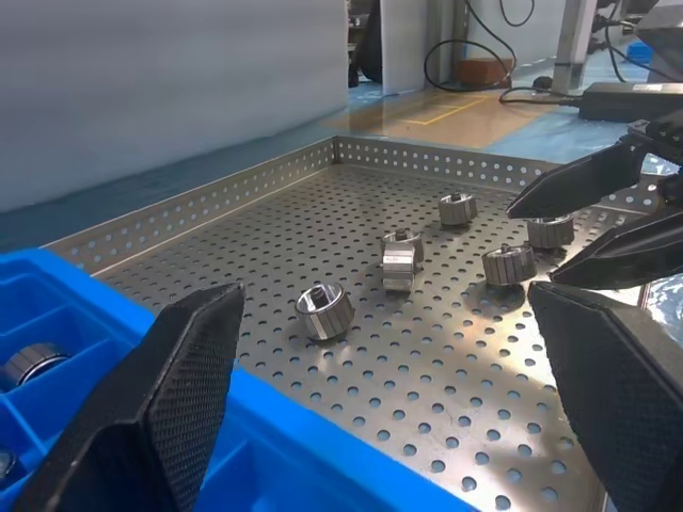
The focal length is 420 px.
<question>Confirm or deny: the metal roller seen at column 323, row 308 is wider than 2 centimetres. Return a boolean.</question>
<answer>true</answer>
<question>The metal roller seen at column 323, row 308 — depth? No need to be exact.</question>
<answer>Relative to the camera, the metal roller seen at column 323, row 308 sits at a depth of 26 centimetres.</answer>
